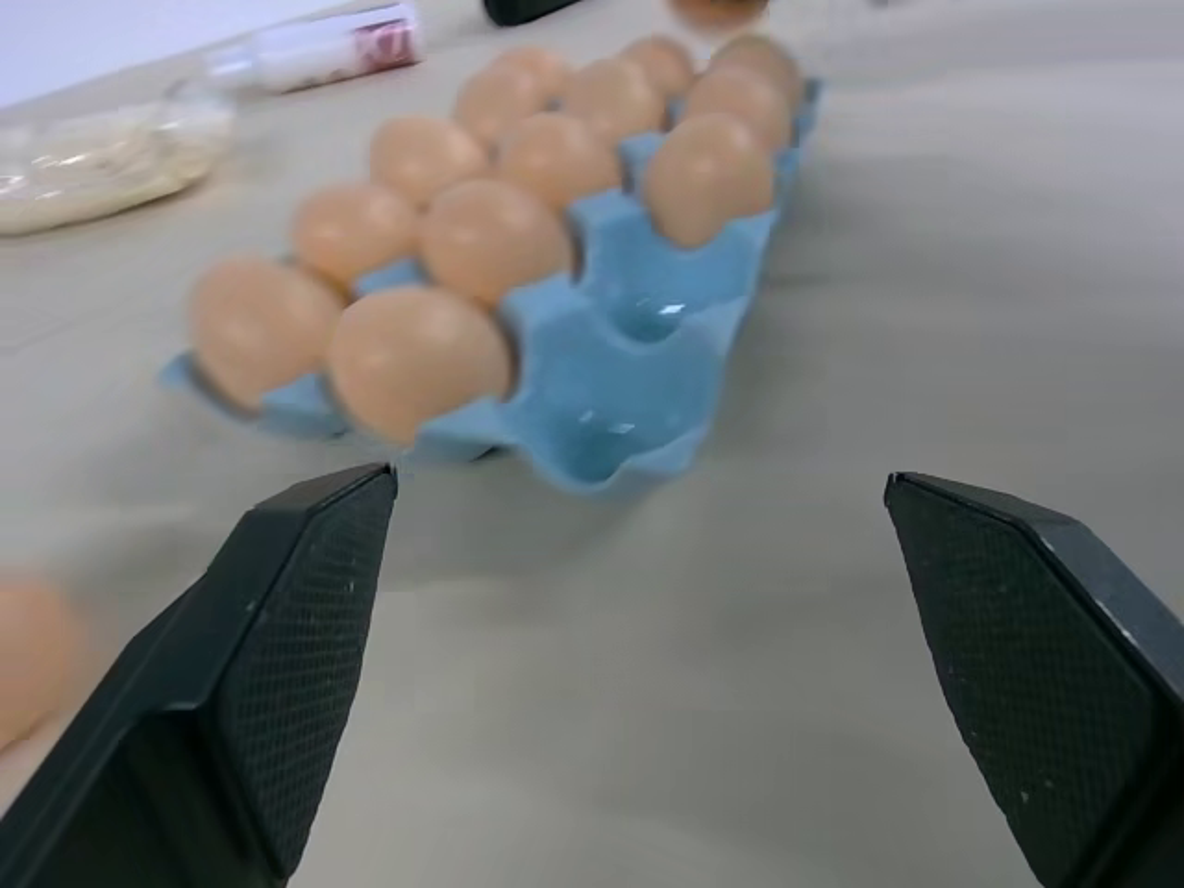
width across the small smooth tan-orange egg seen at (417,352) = 4.0 cm
